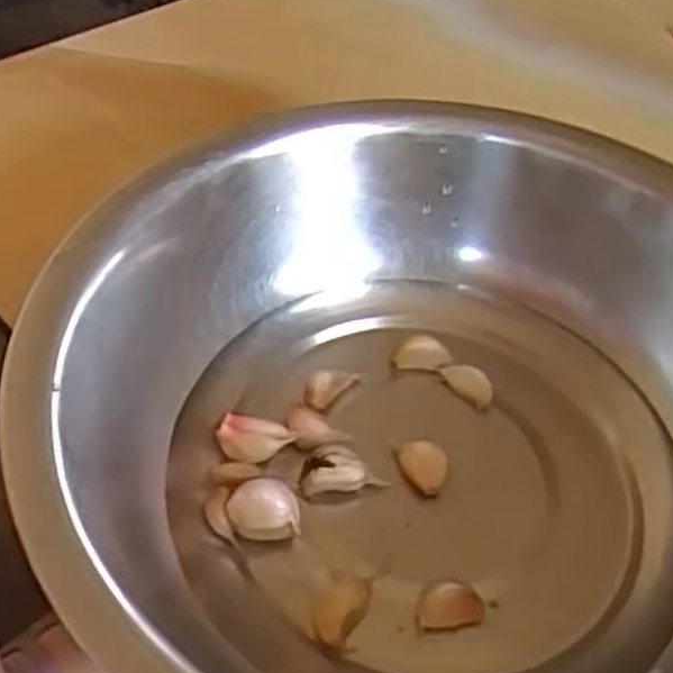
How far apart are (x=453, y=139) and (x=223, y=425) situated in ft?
0.527

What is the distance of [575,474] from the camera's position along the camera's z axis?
35.3 centimetres

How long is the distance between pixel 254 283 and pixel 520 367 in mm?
123

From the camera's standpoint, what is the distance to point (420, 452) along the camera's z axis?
1.132 feet

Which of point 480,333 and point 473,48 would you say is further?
point 473,48

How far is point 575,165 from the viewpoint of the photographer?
36.9cm

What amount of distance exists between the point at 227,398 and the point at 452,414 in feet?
0.313

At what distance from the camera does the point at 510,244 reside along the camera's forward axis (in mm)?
391

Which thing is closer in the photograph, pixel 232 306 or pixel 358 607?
pixel 358 607

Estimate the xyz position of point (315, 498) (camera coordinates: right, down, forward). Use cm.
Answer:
(-0.8, 6.2, 33.9)

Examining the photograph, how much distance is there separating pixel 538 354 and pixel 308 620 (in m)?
0.154

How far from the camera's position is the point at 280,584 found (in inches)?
12.40

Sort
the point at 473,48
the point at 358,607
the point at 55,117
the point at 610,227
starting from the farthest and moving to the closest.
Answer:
the point at 473,48 → the point at 55,117 → the point at 610,227 → the point at 358,607

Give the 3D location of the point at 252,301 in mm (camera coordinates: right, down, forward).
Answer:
(-38, -16, 385)

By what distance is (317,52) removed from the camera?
0.570 m

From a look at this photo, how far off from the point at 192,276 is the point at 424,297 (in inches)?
4.26

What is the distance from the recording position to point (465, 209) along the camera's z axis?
1.293 ft

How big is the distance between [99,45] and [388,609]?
411 millimetres

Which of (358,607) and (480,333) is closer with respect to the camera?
(358,607)

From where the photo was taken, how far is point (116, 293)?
318mm

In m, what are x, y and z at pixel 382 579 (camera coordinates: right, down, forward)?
(0.017, 0.088, 0.319)

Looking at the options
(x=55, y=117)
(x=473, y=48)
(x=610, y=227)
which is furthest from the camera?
(x=473, y=48)

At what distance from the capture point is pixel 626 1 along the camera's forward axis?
0.657 metres
